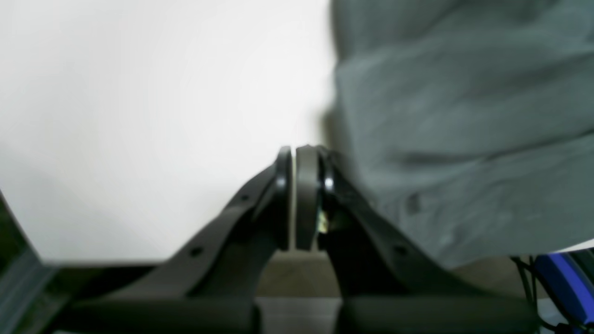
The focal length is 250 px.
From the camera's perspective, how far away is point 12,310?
41.1 centimetres
